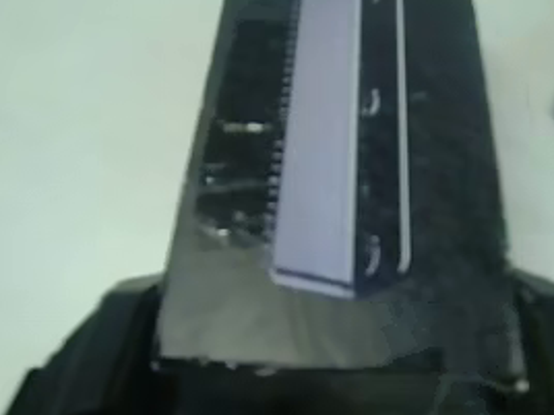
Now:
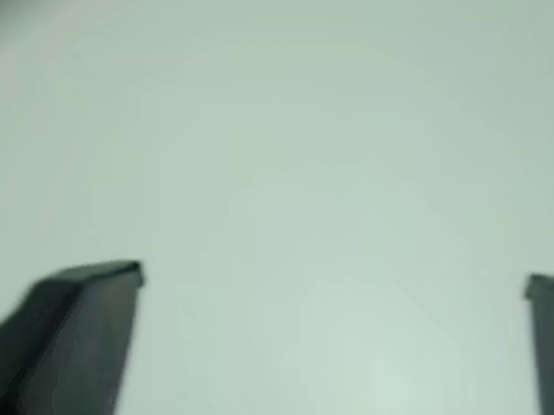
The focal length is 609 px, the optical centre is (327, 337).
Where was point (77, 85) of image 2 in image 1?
out of view
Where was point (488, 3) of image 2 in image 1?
out of view
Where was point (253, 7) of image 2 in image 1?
out of view
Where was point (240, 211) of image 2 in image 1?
out of view
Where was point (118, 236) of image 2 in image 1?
out of view
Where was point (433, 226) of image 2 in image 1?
out of view
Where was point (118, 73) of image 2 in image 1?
out of view
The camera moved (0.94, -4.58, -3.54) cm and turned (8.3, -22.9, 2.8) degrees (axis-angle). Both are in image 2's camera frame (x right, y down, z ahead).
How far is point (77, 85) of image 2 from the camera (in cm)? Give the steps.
Same point in image 1: out of view, so can't triangulate
Depth by eye ≈ 39.1 cm
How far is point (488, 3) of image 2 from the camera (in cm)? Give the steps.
Same point in image 1: out of view, so can't triangulate
Depth by eye ≈ 29.4 cm
